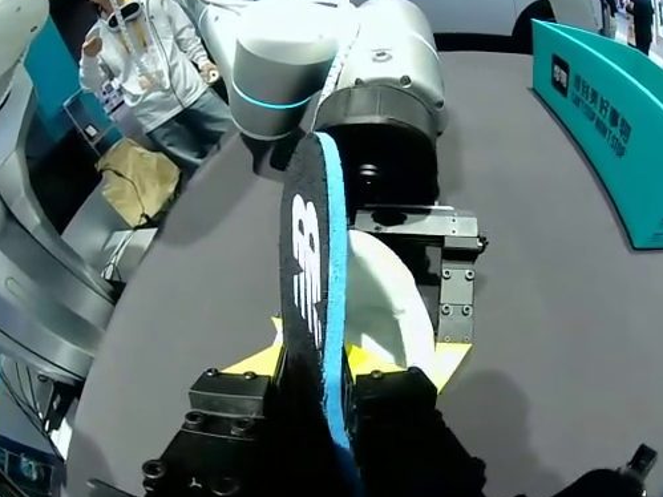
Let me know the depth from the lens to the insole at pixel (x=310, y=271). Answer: 94 millimetres
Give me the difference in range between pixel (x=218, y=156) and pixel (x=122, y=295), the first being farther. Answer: 153 millimetres
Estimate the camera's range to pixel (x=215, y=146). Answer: 494 millimetres
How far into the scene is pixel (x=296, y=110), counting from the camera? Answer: 290 millimetres
